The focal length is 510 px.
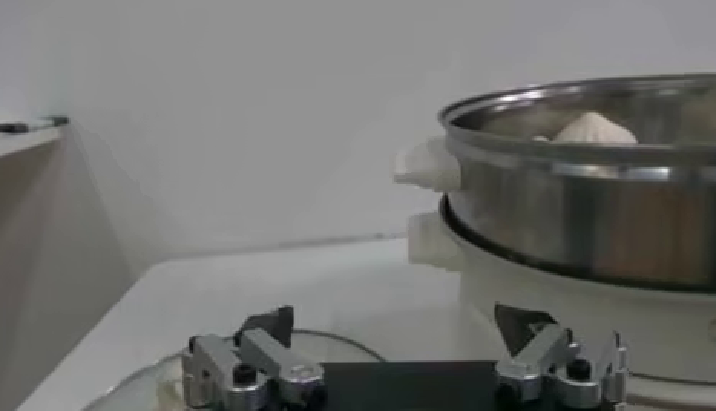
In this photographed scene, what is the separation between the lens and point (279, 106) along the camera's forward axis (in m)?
0.684

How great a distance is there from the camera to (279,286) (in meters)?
0.628

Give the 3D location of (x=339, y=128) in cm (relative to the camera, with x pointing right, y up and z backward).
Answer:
(-2.5, 10.6, -69.1)

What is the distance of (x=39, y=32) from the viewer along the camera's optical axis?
0.664 metres

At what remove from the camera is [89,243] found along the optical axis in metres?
0.755

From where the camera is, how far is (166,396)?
1.215 ft

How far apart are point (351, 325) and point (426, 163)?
0.794ft

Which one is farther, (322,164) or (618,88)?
(322,164)

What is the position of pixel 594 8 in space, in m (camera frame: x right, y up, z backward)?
(0.302, 0.251, -0.628)

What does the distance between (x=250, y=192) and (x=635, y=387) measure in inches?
21.91

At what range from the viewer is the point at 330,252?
708 millimetres

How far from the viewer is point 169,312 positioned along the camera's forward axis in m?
0.598

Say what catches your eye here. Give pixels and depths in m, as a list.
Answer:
- steamer wall [641, 218]: 0.241 m

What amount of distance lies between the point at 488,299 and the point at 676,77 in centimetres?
28.5

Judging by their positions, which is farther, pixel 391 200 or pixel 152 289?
pixel 391 200

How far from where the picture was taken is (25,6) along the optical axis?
2.145ft

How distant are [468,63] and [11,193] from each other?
673 millimetres

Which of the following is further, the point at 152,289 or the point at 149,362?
the point at 152,289
